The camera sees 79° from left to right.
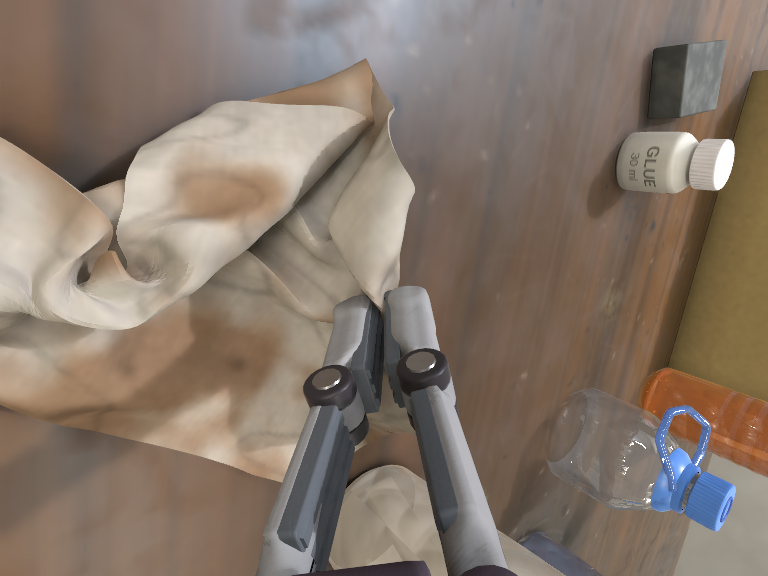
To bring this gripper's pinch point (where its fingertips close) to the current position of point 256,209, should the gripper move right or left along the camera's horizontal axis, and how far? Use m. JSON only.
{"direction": "left", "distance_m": 0.034}

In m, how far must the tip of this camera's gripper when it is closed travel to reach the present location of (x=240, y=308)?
0.06

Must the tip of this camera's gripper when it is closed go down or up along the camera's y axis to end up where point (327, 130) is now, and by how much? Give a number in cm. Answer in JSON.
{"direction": "up", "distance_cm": 6.2}

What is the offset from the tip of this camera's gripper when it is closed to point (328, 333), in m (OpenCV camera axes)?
(-0.021, 0.002, 0.045)

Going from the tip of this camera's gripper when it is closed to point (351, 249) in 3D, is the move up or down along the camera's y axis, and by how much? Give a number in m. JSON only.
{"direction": "up", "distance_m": 0.026}

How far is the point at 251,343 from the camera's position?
16.7 centimetres

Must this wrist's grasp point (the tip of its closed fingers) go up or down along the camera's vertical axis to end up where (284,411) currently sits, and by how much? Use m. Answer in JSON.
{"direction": "down", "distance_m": 0.034}

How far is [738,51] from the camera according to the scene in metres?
0.38

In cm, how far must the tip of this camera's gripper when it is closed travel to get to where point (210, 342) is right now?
6.5

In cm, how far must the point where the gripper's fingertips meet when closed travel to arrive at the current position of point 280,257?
5.0

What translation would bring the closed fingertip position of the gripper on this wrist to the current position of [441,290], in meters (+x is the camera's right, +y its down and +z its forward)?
(0.028, -0.014, 0.096)

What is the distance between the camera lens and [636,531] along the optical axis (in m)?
0.54

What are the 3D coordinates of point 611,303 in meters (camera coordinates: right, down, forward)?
(0.171, 0.012, 0.347)

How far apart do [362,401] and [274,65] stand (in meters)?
0.11

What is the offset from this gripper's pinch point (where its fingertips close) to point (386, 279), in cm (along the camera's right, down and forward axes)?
(0.1, -1.8, 0.5)

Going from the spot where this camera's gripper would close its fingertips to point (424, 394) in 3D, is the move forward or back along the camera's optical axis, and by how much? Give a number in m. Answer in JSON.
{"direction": "back", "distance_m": 0.034}

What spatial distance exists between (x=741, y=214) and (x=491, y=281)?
31.6cm

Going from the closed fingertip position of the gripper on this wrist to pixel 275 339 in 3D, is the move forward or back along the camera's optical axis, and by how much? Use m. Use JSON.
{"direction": "forward", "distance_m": 0.044}

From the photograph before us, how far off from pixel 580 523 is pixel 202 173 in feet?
1.47

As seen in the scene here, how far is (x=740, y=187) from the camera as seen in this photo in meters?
0.41
